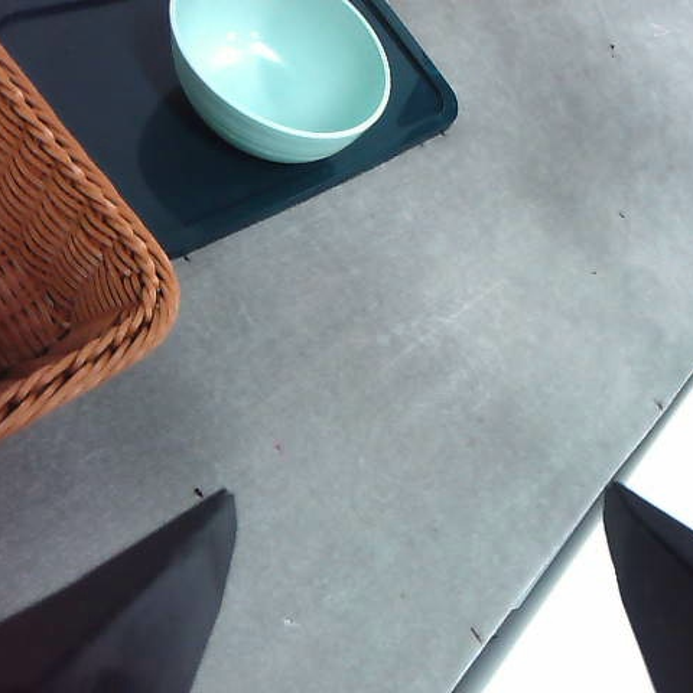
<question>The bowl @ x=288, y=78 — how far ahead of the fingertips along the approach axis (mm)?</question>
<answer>344mm</answer>
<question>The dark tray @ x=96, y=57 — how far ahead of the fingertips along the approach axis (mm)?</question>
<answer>291mm</answer>
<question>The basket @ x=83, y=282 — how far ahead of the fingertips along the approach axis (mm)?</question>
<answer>173mm</answer>
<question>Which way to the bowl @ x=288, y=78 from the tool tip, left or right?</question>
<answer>left</answer>
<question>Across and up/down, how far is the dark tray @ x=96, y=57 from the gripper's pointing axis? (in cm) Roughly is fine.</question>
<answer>18cm left; 9cm up</answer>
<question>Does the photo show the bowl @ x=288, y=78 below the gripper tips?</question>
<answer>no</answer>
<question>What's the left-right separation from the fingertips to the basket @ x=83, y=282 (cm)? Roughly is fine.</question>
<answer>15cm left</answer>
